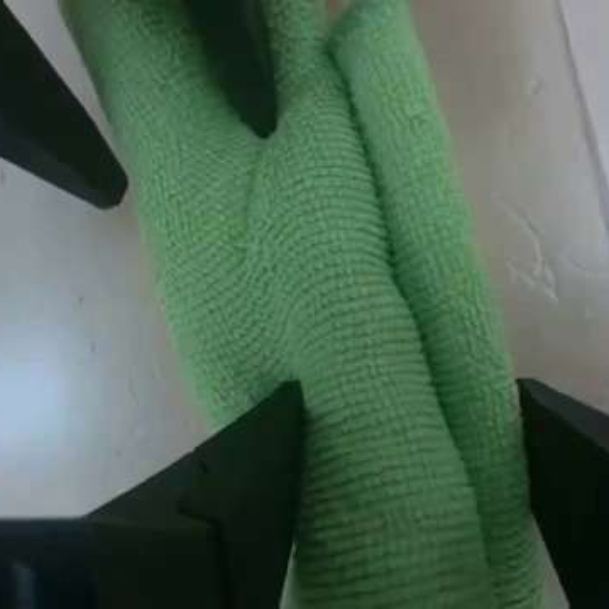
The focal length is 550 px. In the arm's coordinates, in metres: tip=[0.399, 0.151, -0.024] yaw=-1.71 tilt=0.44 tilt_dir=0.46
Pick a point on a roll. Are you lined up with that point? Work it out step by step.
Roll: pixel (340, 322)
Going straight down, the gripper lands at: (411, 400)
Offset right in the image ≈ -0.009 m
Offset up in the image ≈ 0.016 m
Image right, in the arm's axes = (cos(yaw), sin(yaw)) = (cos(-1.71), sin(-1.71)) = (-0.139, -0.990)
Image up, in the arm's axes = (-sin(yaw), cos(yaw)) = (0.990, -0.139)
Move = offset right * image right + offset up * image up = -0.009 * (-0.139, -0.990) + 0.016 * (0.990, -0.139) = (0.017, 0.007) m
New position = tip + move = (0.399, 0.151) + (0.017, 0.007) = (0.416, 0.158) m
Distance to move = sqrt(0.017^2 + 0.007^2) = 0.018 m
Lined up (within 0.02 m)? 0.018 < 0.02, so yes
